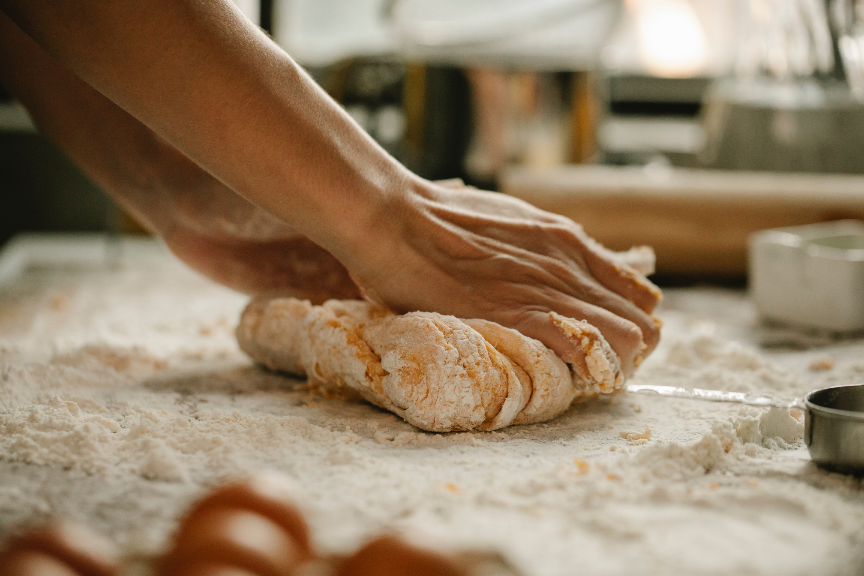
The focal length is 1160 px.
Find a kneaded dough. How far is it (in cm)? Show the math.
Position in the image: (426, 360)
Edge pixels: (237, 331), (618, 386)
Span in the image = √((618 - 237)² + (386 - 331)²) = 385 px
Physical span ≈ 21.0 cm
Distance = focal length · physical span / span in the image = 1160 · 21.0 / 385 = 63.3 cm
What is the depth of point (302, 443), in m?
0.592
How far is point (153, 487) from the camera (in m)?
0.540
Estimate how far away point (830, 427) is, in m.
0.556
